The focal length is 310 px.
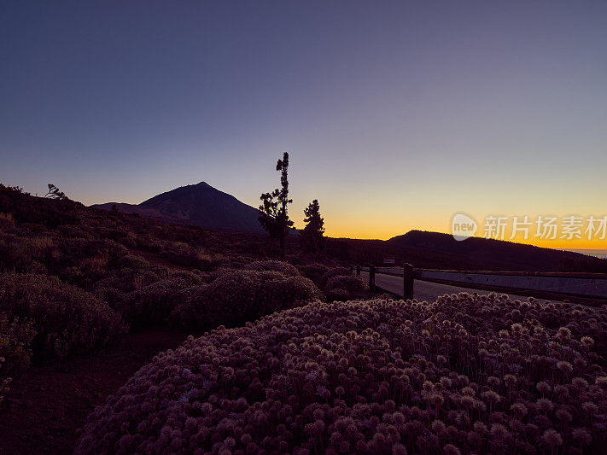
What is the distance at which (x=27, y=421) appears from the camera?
3815 millimetres

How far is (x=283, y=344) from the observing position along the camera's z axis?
3596mm

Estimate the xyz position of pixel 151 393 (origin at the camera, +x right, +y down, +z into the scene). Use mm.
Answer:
(-1444, 1578, 2909)

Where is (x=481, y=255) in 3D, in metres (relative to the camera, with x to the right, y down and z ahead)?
(45.68, 7.35, 79.58)

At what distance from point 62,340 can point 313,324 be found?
15.3 feet

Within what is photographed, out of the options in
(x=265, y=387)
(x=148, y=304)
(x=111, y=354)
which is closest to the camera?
(x=265, y=387)

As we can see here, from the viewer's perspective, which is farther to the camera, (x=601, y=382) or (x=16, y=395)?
(x=16, y=395)

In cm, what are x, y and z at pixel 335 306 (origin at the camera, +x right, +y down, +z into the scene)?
(50, 124, 478)

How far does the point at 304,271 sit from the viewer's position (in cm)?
1981

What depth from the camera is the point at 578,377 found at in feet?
7.17

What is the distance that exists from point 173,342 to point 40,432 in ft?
10.4

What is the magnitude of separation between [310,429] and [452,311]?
2826mm

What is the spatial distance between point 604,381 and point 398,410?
136 cm

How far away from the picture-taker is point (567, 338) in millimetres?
2802

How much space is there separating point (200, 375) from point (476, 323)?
3.26 m

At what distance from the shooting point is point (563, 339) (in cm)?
282

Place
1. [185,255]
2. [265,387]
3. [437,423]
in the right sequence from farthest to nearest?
[185,255], [265,387], [437,423]

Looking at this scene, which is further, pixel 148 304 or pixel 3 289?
pixel 148 304

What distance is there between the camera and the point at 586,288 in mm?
5354

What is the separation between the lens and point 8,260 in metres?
11.0

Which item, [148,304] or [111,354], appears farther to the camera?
[148,304]

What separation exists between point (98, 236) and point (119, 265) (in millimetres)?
7919

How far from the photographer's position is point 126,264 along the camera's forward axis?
13911 millimetres
